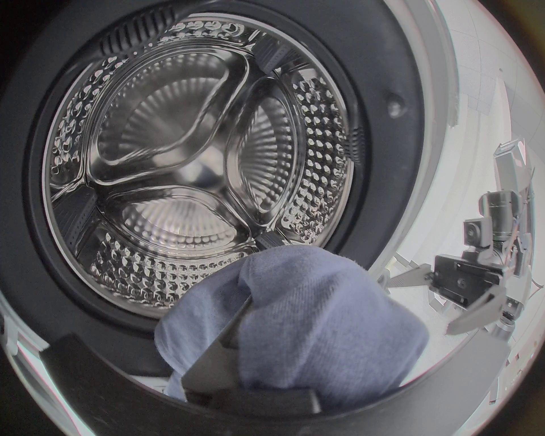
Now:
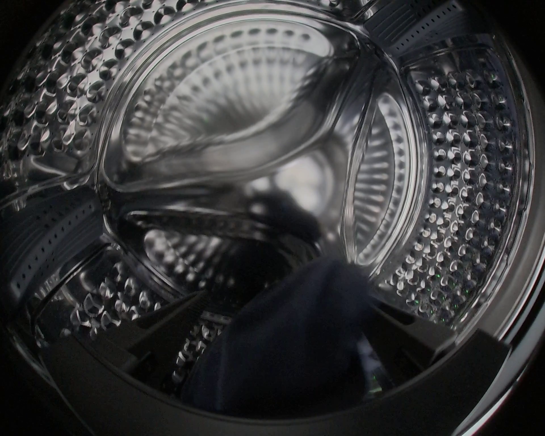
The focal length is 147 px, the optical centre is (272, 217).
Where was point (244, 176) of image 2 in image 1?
[175, 166]
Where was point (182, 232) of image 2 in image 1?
[144, 202]
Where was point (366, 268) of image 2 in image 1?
[268, 212]
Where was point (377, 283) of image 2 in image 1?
[279, 223]
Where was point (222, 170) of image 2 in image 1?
[163, 165]
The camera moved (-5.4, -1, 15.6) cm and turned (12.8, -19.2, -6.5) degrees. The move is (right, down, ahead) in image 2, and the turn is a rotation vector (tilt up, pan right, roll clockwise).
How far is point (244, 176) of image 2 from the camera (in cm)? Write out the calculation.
In image 1: (175, 166)
Lens distortion: too large to triangulate
Depth ≈ 13.3 cm
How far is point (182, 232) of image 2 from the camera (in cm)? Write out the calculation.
In image 1: (144, 202)
Lens distortion: too large to triangulate
Depth ≈ 16.3 cm
